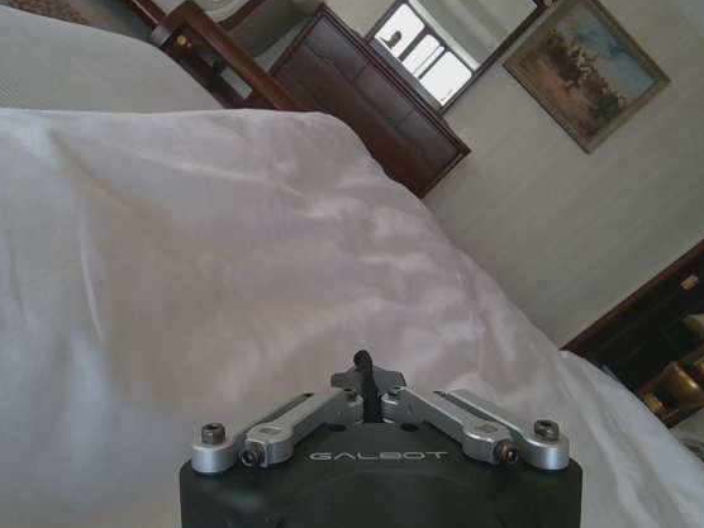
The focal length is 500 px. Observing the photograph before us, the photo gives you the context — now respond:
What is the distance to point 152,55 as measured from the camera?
1265 millimetres

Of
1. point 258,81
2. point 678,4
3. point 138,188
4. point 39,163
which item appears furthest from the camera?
point 678,4

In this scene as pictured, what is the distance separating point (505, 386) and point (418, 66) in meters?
2.861

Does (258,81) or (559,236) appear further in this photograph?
(559,236)

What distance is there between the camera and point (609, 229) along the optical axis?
3390mm

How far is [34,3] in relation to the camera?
6.841 ft

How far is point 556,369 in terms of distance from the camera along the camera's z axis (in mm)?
1157

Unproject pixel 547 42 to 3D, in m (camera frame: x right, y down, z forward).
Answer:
(1.198, -1.358, 3.084)

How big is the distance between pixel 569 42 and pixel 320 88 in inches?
61.47

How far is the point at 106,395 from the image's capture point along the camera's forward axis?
0.190 meters

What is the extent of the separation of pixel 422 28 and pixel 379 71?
57.9 cm

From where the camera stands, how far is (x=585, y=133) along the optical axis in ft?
10.573

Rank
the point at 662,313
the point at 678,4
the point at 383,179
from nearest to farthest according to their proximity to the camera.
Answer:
the point at 383,179 < the point at 678,4 < the point at 662,313

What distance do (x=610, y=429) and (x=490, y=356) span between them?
452 mm

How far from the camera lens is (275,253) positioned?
1.399ft

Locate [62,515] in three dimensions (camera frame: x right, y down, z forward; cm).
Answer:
(-9.5, 8.3, 15.9)

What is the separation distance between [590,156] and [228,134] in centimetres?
326.9

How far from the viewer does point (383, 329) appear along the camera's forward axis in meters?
0.509

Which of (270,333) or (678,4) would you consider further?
(678,4)

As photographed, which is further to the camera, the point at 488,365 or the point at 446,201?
the point at 446,201

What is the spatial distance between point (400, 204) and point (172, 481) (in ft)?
3.265

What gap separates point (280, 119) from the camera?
776 mm

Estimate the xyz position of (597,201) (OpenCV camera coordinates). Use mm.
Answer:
(1623, -411, 3347)
